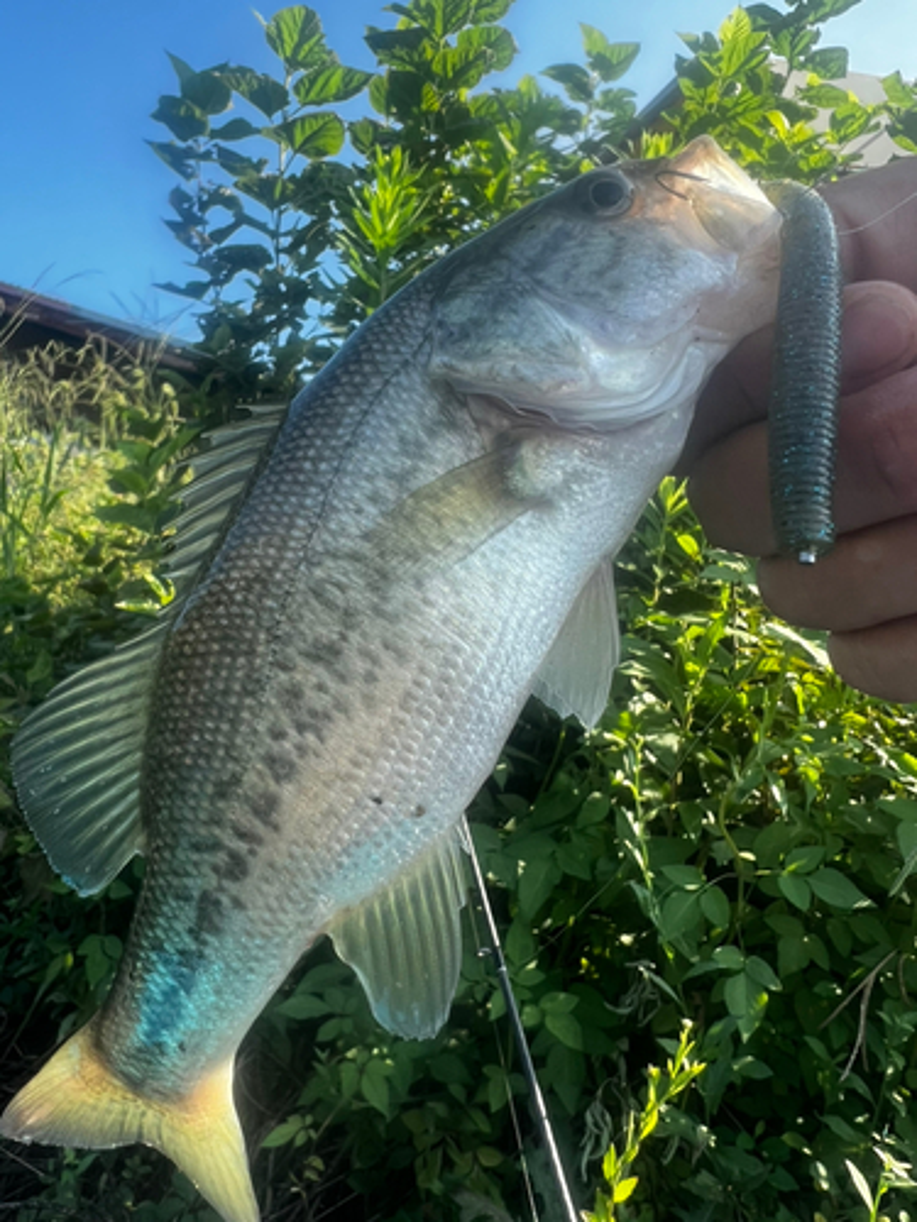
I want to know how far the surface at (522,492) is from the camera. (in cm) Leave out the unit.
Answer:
23.3
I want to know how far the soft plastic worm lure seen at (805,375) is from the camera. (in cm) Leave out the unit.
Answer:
20.4
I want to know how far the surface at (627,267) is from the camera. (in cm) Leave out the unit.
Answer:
23.9
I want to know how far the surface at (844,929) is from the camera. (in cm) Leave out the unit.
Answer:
29.1
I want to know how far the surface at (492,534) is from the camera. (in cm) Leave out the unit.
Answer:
23.0
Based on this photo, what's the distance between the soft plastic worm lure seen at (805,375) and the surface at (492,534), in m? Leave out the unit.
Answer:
0.071
